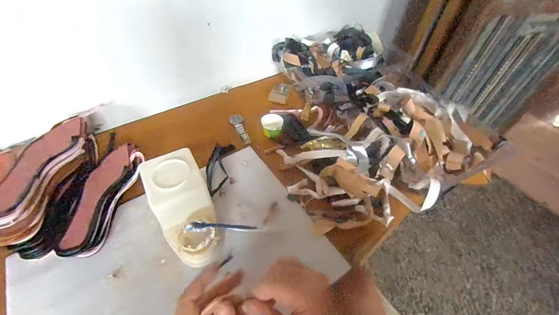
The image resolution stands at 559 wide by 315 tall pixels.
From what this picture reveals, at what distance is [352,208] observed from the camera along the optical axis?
1.901 feet

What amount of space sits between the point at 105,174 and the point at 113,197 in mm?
57

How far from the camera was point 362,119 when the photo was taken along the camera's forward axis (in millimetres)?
640

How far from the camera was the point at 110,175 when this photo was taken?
54.6 centimetres

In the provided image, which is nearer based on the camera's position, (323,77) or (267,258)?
(267,258)

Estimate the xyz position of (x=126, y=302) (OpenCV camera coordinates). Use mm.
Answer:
(-260, 246, 443)

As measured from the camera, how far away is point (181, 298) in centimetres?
25.6

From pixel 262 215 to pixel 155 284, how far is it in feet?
0.751

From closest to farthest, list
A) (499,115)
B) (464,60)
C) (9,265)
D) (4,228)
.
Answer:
1. (4,228)
2. (9,265)
3. (464,60)
4. (499,115)

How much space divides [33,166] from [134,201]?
6.97 inches

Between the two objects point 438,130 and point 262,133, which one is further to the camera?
point 262,133

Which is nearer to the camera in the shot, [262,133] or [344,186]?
[344,186]

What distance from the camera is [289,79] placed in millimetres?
849

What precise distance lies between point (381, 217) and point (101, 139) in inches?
27.49

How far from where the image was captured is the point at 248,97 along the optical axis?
0.812 metres

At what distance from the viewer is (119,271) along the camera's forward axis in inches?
18.57

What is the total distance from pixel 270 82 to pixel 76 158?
55.9cm

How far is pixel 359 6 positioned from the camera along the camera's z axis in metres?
1.029

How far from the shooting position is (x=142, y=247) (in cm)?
49.9

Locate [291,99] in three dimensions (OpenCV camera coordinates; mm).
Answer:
(42, -193, 872)

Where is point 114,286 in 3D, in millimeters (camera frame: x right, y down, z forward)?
(-288, 226, 456)

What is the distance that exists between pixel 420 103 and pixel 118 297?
2.670 feet

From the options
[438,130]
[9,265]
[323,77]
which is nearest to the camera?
[9,265]
